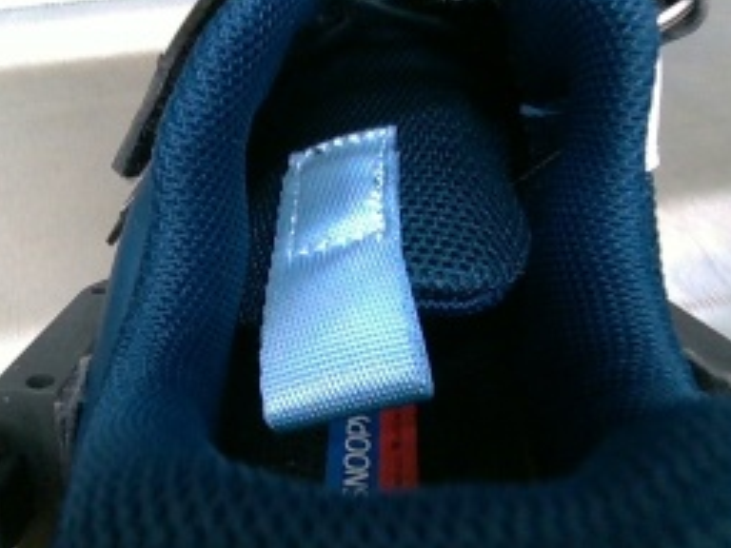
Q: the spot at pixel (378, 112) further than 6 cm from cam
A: yes
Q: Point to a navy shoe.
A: (392, 298)
